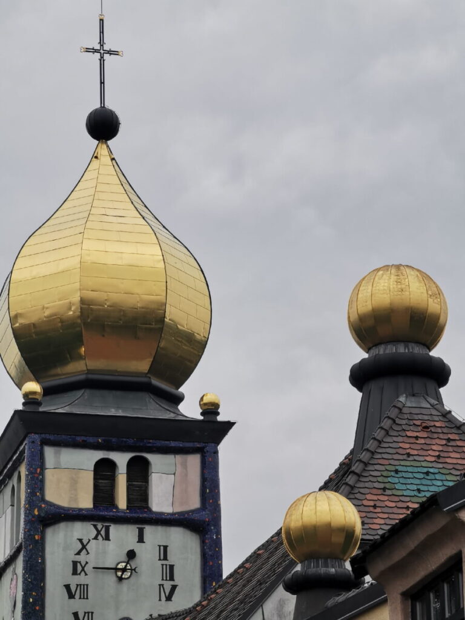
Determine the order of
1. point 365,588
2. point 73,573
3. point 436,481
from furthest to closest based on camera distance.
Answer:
point 73,573
point 436,481
point 365,588

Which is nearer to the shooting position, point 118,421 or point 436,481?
point 436,481

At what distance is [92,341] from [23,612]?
4819 millimetres

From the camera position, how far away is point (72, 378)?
37219mm

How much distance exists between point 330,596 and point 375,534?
1.60m

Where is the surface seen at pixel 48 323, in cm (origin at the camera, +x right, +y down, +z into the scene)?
(-309, 22, 3719)

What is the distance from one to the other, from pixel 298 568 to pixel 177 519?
564 inches

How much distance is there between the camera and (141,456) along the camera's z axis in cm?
3669

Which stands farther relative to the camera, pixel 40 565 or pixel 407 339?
pixel 40 565

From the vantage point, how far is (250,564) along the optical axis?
26.4 metres

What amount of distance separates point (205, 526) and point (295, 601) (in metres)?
14.3

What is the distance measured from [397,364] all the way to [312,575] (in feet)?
14.2

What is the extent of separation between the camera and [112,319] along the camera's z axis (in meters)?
37.0

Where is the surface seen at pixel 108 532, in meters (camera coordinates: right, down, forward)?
(-2.02, 3.61, 35.84)

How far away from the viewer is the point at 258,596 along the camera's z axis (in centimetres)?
2309

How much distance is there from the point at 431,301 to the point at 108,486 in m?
15.3

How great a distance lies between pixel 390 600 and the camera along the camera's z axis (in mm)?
15172

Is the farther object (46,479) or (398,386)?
(46,479)

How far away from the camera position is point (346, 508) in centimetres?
1795

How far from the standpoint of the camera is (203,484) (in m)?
36.7

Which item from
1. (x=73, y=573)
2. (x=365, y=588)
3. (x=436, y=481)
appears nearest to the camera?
(x=365, y=588)

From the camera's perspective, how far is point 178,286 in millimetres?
37781

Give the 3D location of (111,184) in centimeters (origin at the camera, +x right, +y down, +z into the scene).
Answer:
(-216, -224, 3947)
